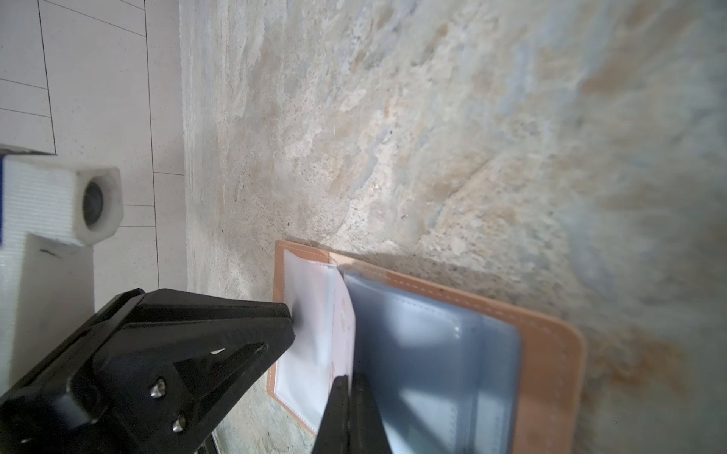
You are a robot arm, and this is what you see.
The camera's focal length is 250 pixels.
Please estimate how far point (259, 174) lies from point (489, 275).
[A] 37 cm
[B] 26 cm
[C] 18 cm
[C]
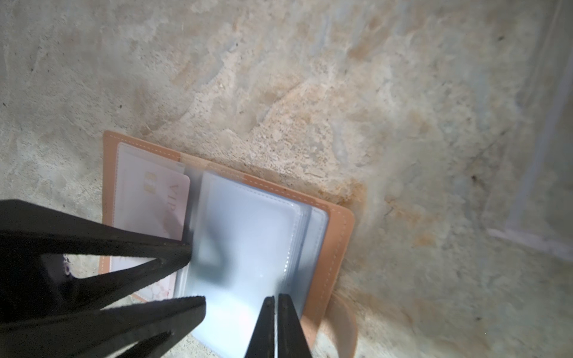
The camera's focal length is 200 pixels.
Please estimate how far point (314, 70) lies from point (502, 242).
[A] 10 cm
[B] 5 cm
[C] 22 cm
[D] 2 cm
[A]
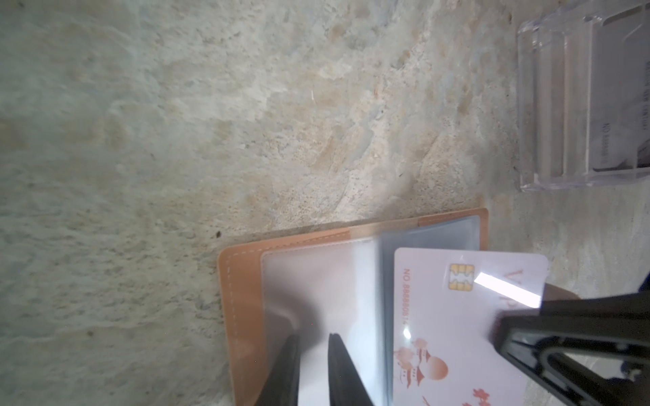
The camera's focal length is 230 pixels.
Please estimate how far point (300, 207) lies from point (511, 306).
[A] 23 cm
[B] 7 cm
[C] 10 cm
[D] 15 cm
[C]
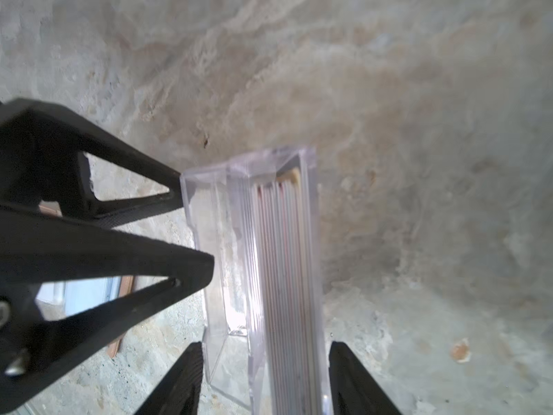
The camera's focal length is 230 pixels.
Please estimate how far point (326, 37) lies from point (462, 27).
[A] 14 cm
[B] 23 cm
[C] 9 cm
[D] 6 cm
[D]
